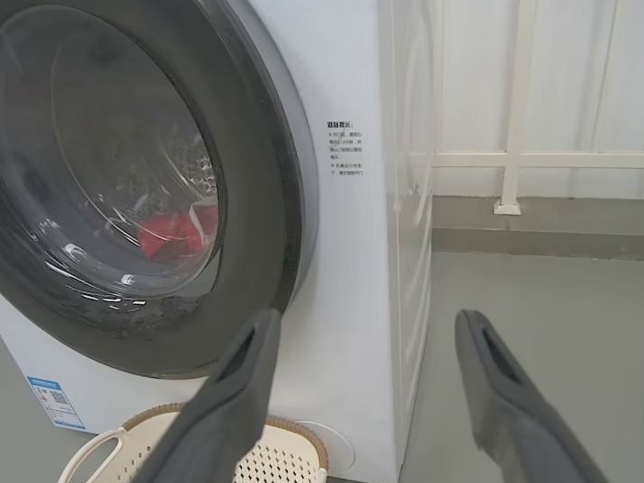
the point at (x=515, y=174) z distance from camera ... 1278 millimetres
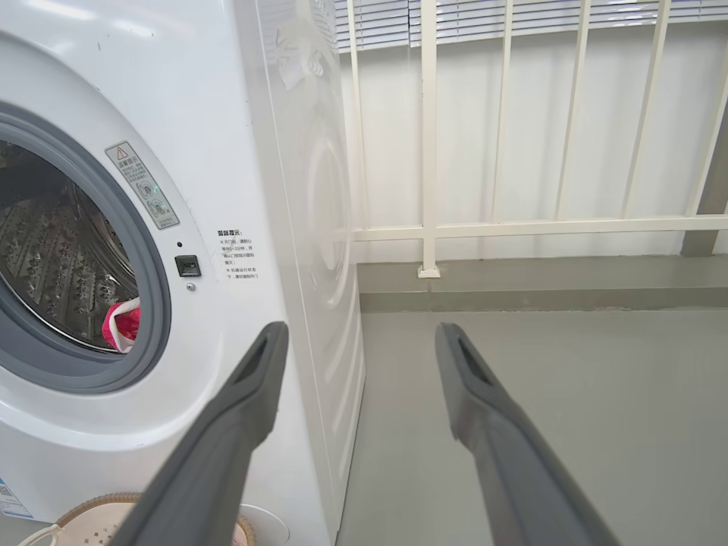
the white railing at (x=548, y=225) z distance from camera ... 1249 millimetres
